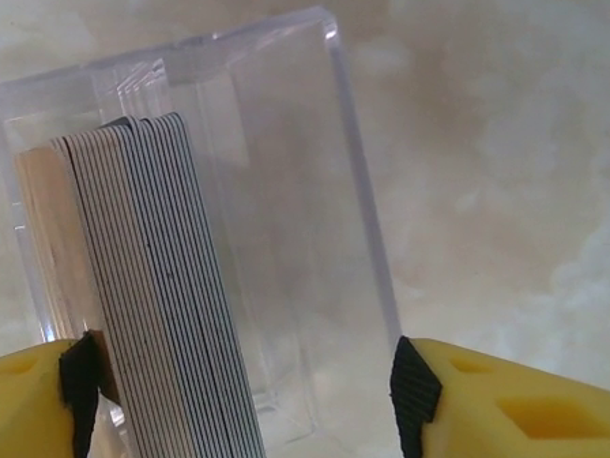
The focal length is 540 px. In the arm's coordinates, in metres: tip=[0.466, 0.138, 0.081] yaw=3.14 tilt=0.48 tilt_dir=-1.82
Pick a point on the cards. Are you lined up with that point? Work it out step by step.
Cards: at (166, 280)
Where the gripper would land: (242, 357)
Offset right in the image ≈ -0.014 m
Offset up in the image ≈ 0.015 m
Image right, in the arm's axes = (cos(yaw), sin(yaw)) = (cos(3.14), sin(3.14)) = (-1.000, 0.002)
Image up, in the arm's axes = (-sin(yaw), cos(yaw)) = (-0.002, -1.000)
Move = offset right × image right + offset up × image up = -0.014 × (-1.000, 0.002) + 0.015 × (-0.002, -1.000) = (0.014, -0.015) m
New position = tip + move = (0.466, 0.138) + (0.014, -0.015) = (0.480, 0.123) m
Distance to move = √(0.014² + (-0.015)²) = 0.021 m
Lined up (within 0.02 m)? 0.021 ≥ 0.02, so no
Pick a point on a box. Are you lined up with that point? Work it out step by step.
Box: at (282, 130)
Where the gripper would land: (242, 357)
Offset right in the image ≈ 0.021 m
Offset up in the image ≈ 0.046 m
Image right, in the arm's axes = (cos(yaw), sin(yaw)) = (cos(3.14), sin(3.14)) = (-1.000, 0.002)
Image up, in the arm's axes = (-sin(yaw), cos(yaw)) = (-0.002, -1.000)
Move = offset right × image right + offset up × image up = 0.021 × (-1.000, 0.002) + 0.046 × (-0.002, -1.000) = (-0.021, -0.046) m
New position = tip + move = (0.466, 0.138) + (-0.021, -0.046) = (0.445, 0.092) m
Distance to move = √((-0.021)² + (-0.046)²) = 0.051 m
Lined up (within 0.02 m)? 0.051 ≥ 0.02, so no
